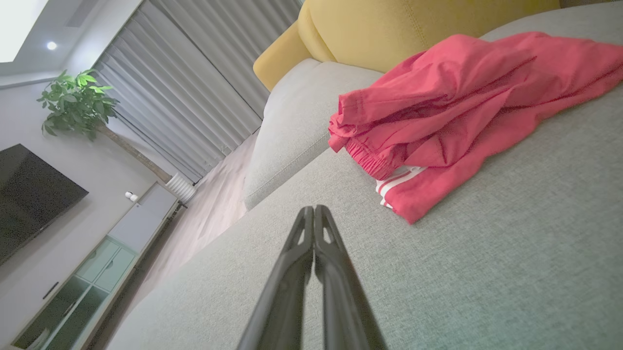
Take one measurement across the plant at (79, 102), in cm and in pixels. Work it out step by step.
Physical size ≈ 83.0 cm
Edge pixels: (49, 134), (99, 83)
Apparent size = √((99 - 49)² + (134 - 83)²) = 71 px
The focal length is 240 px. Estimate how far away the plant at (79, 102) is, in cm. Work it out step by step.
Depth = focal length · physical size / apparent size = 240 · 83.0 / 71 = 280.6 cm
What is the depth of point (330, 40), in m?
1.238
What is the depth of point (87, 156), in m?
2.743
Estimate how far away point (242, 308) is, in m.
0.262
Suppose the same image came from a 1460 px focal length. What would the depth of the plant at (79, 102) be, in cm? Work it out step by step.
Depth = focal length · physical size / apparent size = 1460 · 83.0 / 71 = 1706.8 cm
